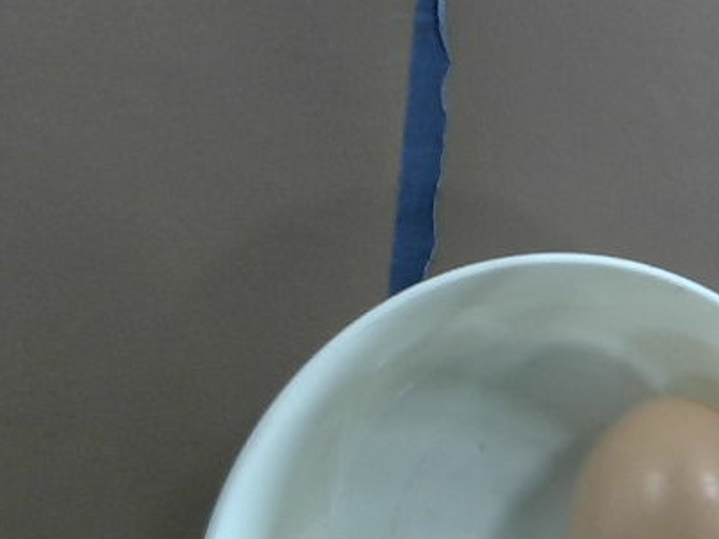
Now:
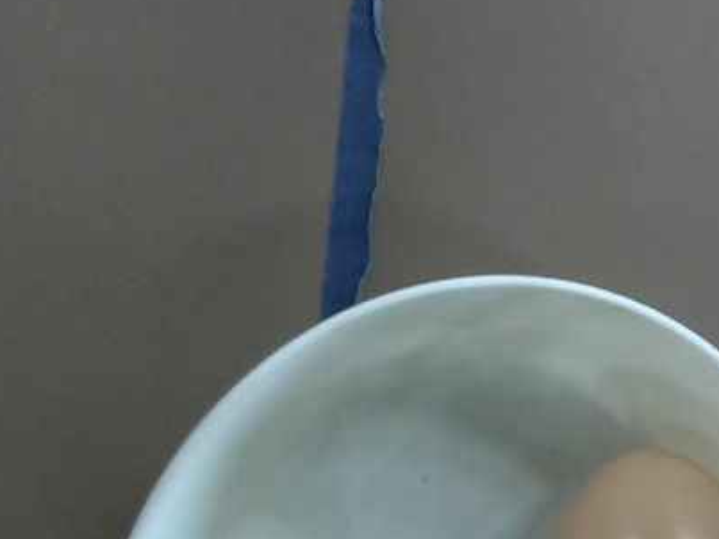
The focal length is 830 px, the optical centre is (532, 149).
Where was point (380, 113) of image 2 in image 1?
[444, 106]
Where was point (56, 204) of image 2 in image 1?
[140, 188]
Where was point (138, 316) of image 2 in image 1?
[217, 295]
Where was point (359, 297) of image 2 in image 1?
[423, 278]
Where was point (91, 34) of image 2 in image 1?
[173, 28]
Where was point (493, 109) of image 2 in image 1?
[550, 104]
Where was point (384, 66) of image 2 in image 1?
[447, 62]
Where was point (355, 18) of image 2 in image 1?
[421, 16]
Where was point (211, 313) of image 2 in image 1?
[285, 293]
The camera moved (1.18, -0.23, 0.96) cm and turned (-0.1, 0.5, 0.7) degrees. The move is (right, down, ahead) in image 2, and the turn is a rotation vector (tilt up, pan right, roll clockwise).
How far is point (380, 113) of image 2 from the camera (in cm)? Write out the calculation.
In image 1: (444, 106)
Lens distortion: small
With the camera's turn undone = (444, 106) rotated by (0.1, -0.5, -0.7) degrees = (436, 106)
Parallax in x = 436 - 380 = 56 px
Pixels from centre = 436 - 532 = -96 px
Depth = (focal length * move right - pixels from centre * move ahead) / parallax = (830 * 1.18 - (-96) * 0.96) / 56 = (979.4 - (-92.16)) / 56 = 1071.56 / 56 = 19.1 cm
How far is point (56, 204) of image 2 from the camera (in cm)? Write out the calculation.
In image 1: (140, 188)
Lens distortion: small
With the camera's turn undone = (140, 188) rotated by (0.1, -0.5, -0.7) degrees = (132, 192)
Parallax in x = 132 - 56 = 76 px
Pixels from centre = 132 - 532 = -400 px
Depth = (focal length * move right - pixels from centre * move ahead) / parallax = (830 * 1.18 - (-400) * 0.96) / 76 = (979.4 - (-384)) / 76 = 1363.4 / 76 = 17.9 cm
